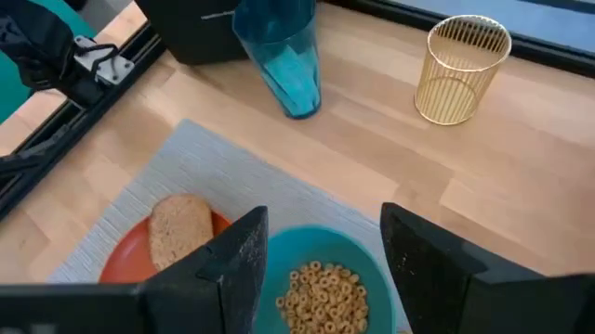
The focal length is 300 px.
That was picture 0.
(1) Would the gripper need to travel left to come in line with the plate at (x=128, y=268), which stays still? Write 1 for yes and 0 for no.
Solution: 1
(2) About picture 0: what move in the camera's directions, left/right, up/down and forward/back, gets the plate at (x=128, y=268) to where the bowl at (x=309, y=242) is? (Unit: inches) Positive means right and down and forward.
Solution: (8.7, -1.9, -2.3)
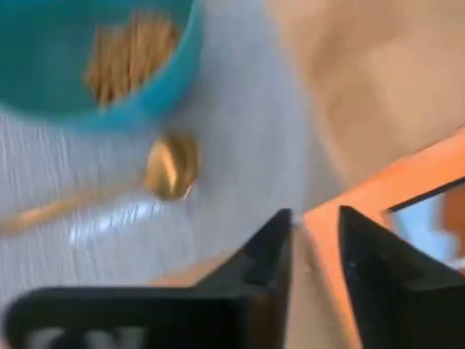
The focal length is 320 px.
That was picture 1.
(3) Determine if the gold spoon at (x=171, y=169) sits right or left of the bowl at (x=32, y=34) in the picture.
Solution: right
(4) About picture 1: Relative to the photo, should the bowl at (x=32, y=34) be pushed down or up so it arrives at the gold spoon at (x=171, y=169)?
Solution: down
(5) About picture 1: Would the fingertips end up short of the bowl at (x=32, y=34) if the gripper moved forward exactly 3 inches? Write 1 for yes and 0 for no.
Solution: 1
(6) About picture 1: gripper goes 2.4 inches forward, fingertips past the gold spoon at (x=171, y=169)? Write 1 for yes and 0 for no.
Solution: 0
